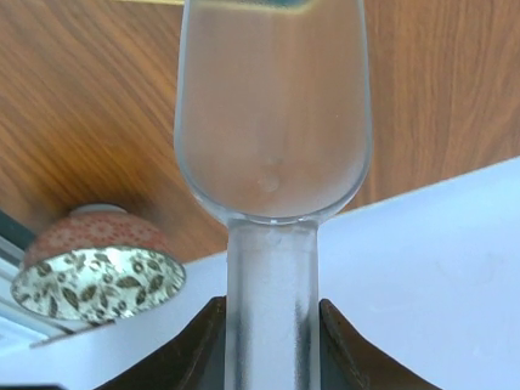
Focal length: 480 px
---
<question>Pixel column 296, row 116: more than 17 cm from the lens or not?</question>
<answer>no</answer>
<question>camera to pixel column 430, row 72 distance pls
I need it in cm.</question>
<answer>32.1</answer>
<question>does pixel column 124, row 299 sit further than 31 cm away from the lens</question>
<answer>yes</answer>
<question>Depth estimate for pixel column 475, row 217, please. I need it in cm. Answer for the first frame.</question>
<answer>48.6</answer>
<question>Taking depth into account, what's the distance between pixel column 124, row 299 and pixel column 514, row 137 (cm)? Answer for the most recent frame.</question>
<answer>35.9</answer>
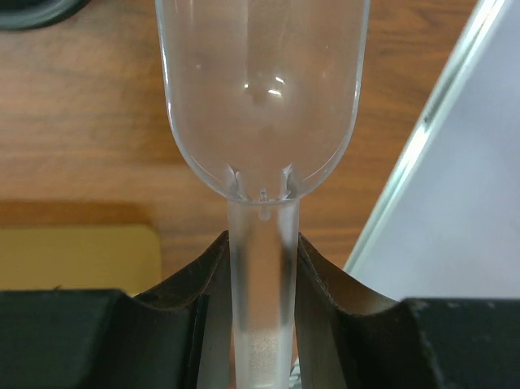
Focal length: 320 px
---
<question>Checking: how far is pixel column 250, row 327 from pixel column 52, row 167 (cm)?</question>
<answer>12.1</answer>
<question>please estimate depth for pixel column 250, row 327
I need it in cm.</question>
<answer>12.1</answer>
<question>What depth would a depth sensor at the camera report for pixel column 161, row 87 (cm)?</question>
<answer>14.5</answer>
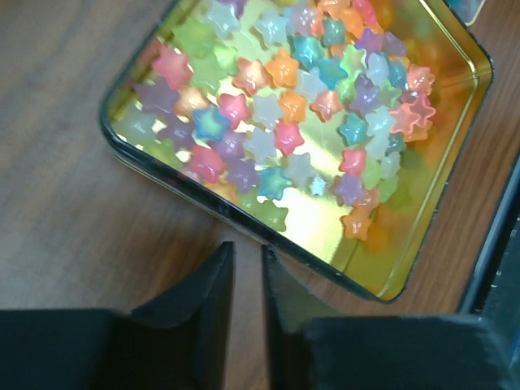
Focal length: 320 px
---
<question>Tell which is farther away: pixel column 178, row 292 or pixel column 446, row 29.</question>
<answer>pixel column 446, row 29</answer>
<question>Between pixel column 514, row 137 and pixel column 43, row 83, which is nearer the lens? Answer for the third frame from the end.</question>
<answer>pixel column 43, row 83</answer>
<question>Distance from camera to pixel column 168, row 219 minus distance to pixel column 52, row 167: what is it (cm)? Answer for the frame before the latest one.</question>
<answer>3.8</answer>
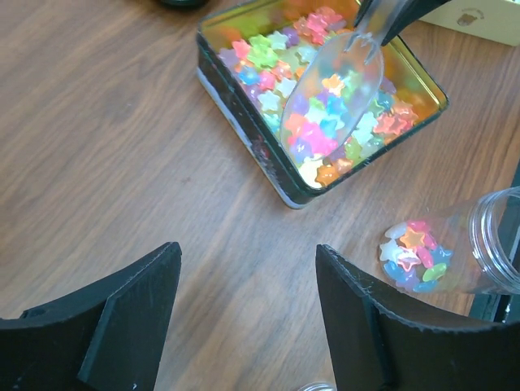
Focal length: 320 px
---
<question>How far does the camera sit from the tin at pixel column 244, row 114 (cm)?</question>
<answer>26.0</answer>
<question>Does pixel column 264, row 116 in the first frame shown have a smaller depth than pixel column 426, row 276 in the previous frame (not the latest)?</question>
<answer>yes</answer>
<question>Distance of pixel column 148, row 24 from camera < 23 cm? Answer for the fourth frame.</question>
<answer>no</answer>
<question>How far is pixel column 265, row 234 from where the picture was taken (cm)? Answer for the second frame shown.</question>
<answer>11.0</answer>
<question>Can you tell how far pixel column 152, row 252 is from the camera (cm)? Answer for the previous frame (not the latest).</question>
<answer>17.0</answer>
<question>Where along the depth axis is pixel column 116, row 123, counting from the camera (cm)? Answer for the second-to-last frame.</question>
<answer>14.9</answer>
